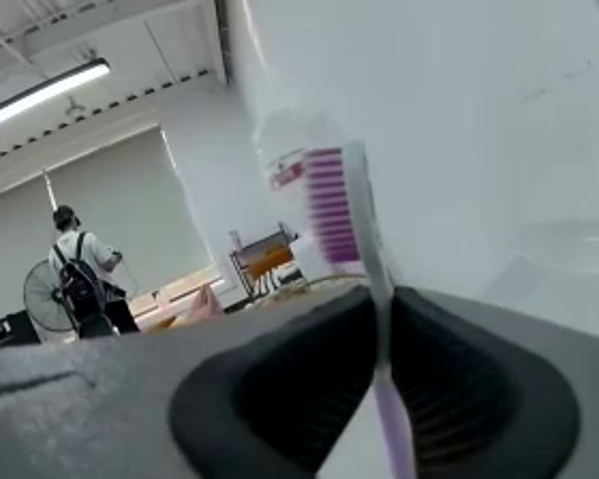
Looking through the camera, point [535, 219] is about 42.1 centimeters away.
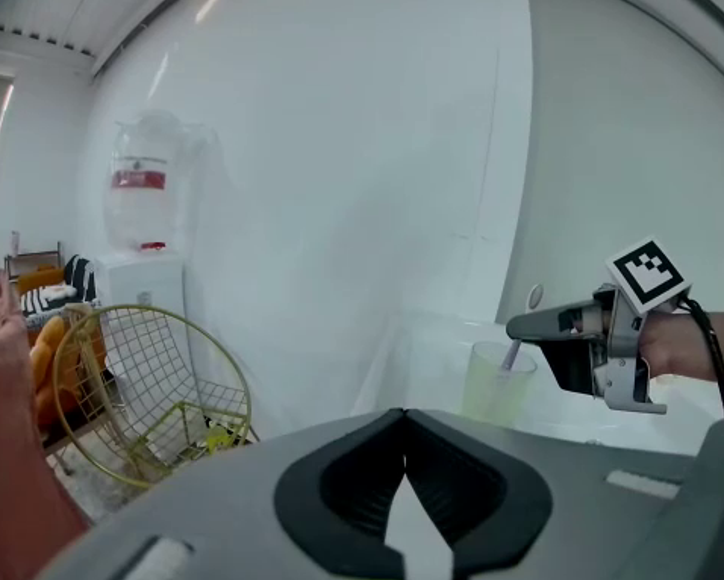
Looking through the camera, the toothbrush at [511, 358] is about 22.8 centimeters away.
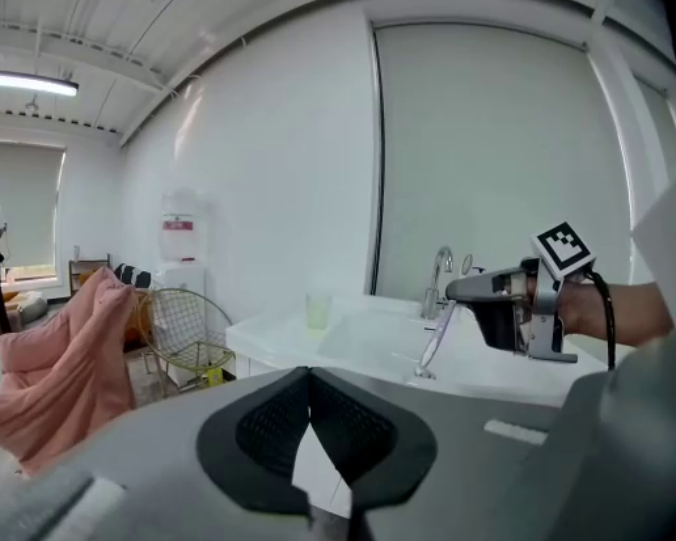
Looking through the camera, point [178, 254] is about 101.8 centimeters away.
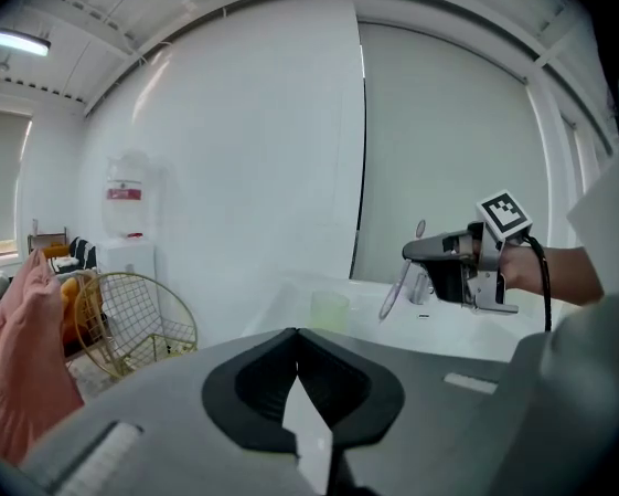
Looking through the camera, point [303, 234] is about 62.7 centimeters away.
